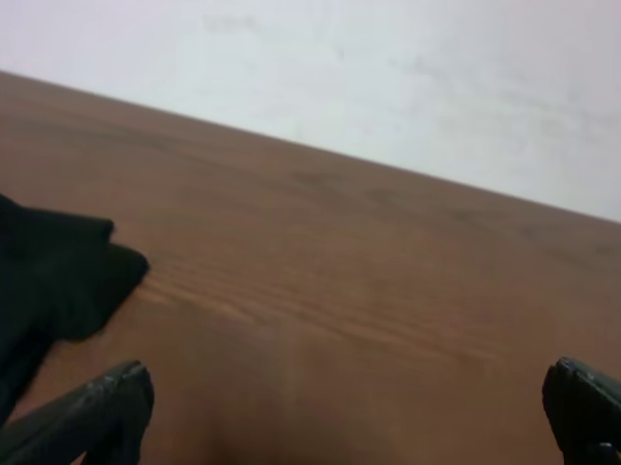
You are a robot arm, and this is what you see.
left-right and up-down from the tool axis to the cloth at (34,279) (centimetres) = left 18.8, then down 6.2
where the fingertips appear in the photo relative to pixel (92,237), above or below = below
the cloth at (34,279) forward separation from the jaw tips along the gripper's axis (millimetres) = 139
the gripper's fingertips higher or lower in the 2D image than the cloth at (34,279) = lower
